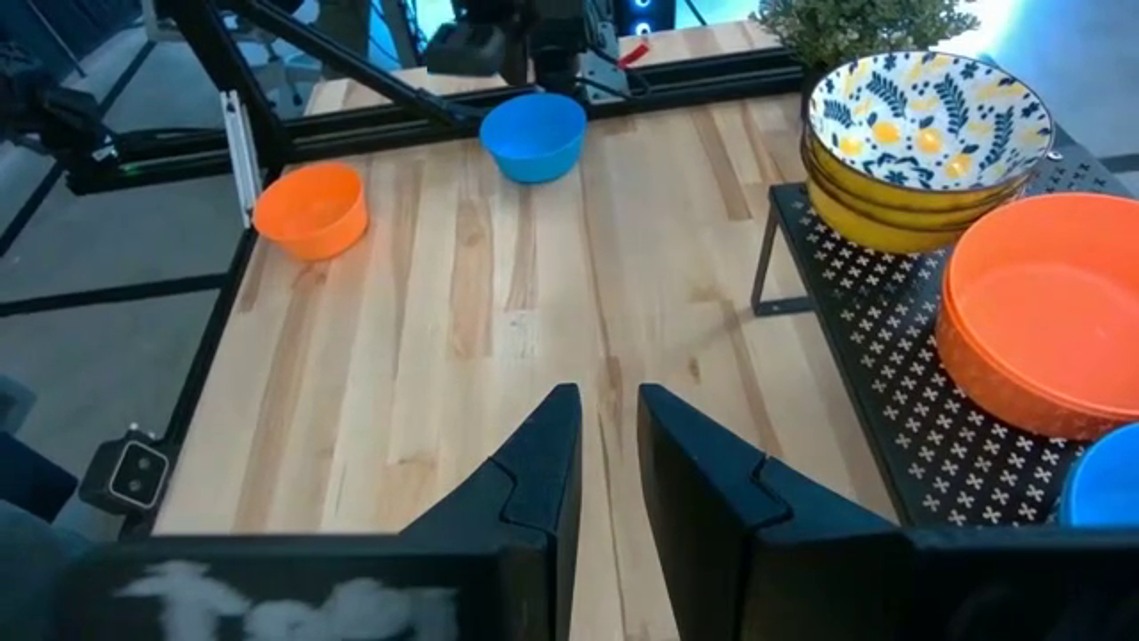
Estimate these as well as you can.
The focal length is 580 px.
Teleop here, how wide is the orange bowl seen at 310,212 so I can set the jaws? In centimetres, please. Roughly is fine.

To grasp the orange bowl seen at 310,212, the gripper must open about 12 centimeters.

Q: distance between the orange bowl seen at 310,212 and the cream patterned mini bowl seen at 931,125? In centimetres, please. Roughly is fine.

The Euclidean distance from the orange bowl seen at 310,212 to the cream patterned mini bowl seen at 931,125 measures 59 centimeters.

